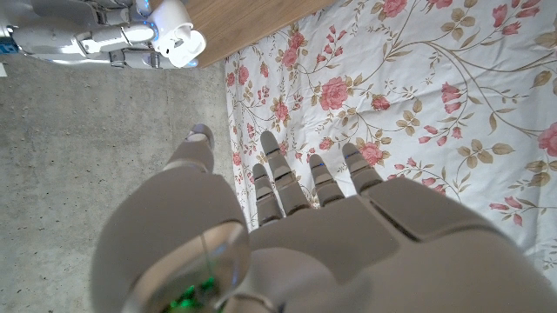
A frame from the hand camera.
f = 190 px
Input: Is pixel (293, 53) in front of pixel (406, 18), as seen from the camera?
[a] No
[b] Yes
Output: a
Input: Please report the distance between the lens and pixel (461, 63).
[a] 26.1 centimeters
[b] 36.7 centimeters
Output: b
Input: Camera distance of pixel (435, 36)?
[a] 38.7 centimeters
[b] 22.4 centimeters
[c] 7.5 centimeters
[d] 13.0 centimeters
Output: a
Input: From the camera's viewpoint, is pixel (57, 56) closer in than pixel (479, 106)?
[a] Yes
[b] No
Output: a
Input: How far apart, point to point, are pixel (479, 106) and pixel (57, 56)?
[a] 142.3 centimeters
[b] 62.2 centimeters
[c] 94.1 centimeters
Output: b
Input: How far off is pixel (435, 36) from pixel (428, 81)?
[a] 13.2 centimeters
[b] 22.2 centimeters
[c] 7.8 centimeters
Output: c
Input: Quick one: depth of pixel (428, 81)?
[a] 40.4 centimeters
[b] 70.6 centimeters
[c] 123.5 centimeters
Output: a
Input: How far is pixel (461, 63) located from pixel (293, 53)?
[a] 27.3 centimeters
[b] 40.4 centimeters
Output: b
